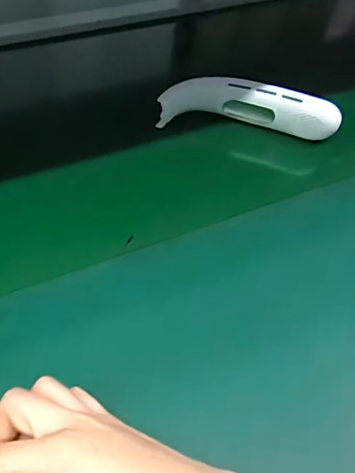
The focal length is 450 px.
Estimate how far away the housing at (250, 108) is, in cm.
50.1
